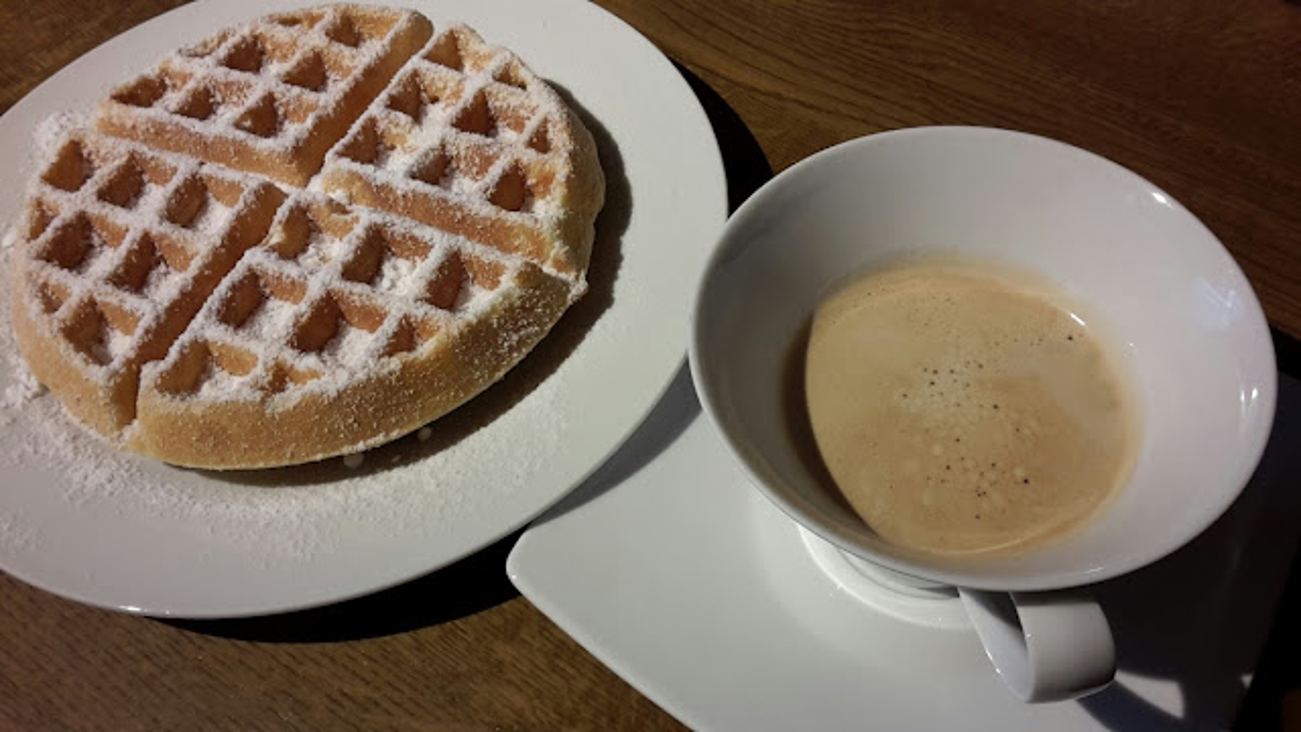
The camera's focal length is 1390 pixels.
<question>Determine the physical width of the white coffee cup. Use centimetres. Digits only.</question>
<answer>10.4</answer>
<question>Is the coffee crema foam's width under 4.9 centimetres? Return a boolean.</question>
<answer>false</answer>
